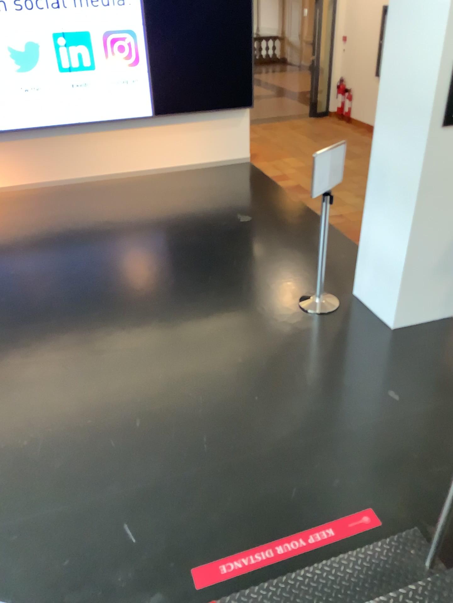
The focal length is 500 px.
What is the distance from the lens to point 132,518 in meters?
2.62

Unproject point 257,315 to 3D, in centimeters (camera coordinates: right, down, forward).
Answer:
(27, 18, 427)

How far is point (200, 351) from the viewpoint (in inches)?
152

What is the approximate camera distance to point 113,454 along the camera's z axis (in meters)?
3.00

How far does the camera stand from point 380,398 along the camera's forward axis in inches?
132

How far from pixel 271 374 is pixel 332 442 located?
73cm

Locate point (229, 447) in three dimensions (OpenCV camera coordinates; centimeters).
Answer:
(2, 93, 302)

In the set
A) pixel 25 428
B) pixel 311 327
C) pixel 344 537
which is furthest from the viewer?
pixel 311 327

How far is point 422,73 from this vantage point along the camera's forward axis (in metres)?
3.11

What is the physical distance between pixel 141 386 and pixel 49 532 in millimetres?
1165

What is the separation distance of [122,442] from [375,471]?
1.52 m

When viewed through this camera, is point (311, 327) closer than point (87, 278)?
Yes

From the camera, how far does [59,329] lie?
164 inches

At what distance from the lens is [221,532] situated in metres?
2.53

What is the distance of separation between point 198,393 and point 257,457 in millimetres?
683

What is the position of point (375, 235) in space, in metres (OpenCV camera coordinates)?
(1.21, -0.48, 4.02)

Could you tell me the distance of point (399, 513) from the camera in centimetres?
260

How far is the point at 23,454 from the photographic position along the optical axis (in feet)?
9.88

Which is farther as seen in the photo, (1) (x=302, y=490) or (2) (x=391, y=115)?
(2) (x=391, y=115)

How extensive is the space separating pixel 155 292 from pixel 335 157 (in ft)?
6.54

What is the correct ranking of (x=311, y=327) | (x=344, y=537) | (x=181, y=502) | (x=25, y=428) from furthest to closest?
(x=311, y=327) > (x=25, y=428) > (x=181, y=502) > (x=344, y=537)

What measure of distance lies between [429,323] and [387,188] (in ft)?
3.86

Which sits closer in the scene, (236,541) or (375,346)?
(236,541)
